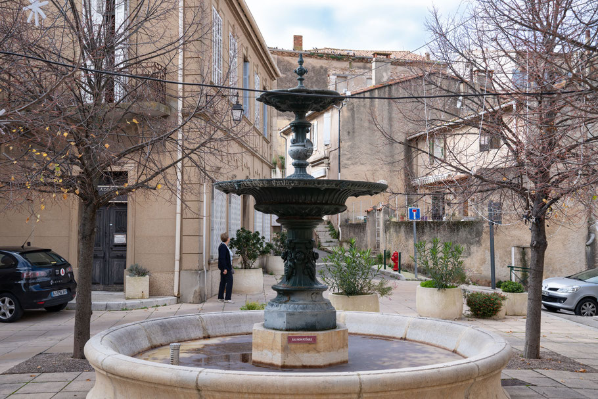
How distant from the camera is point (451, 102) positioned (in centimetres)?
1033

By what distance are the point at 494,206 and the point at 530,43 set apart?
425 centimetres

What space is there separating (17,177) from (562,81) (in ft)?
27.1

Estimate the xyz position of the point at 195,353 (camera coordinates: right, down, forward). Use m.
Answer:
(-1.17, 1.74, 6.57)

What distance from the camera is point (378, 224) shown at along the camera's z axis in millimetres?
29000

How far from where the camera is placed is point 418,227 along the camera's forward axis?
23797 mm

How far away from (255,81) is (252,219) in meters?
5.30

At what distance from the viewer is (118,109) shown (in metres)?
11.0

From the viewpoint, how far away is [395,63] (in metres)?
10.3

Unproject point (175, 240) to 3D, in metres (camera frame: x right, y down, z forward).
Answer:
(-3.04, 1.02, 14.32)

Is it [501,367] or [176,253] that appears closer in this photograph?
[501,367]

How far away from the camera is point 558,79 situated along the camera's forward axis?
19.8 feet

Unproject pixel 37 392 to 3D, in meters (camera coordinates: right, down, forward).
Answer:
(-2.85, 2.10, 6.33)

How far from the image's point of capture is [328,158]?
1286 inches

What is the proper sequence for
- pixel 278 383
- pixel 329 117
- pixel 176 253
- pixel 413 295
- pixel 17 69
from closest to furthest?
pixel 278 383, pixel 17 69, pixel 176 253, pixel 413 295, pixel 329 117

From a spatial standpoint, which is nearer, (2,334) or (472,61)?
(472,61)

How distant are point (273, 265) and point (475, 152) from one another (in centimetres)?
1518

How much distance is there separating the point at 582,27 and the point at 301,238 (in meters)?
3.79

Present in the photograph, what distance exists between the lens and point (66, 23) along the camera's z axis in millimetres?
9156

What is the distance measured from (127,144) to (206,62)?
2847 millimetres

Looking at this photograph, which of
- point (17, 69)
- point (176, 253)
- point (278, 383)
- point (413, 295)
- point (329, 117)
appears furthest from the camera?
point (329, 117)

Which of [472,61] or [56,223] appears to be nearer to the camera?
[472,61]

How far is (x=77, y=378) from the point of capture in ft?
22.7
